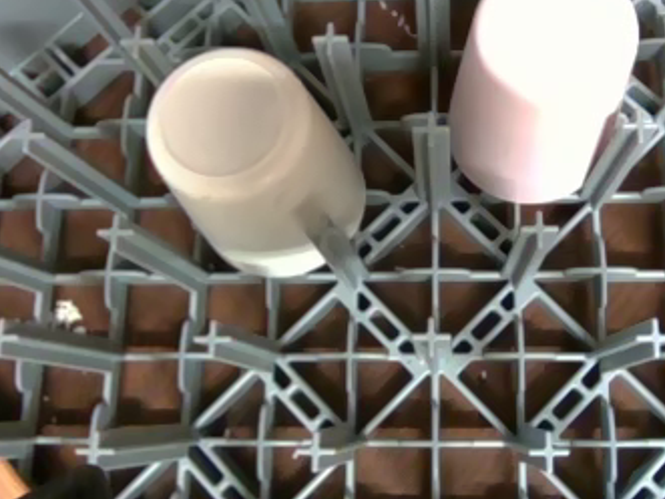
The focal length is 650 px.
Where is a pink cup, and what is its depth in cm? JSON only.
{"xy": [553, 43], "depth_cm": 22.0}
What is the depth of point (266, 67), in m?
0.225
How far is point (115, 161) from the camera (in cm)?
32.8
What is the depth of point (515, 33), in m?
0.221
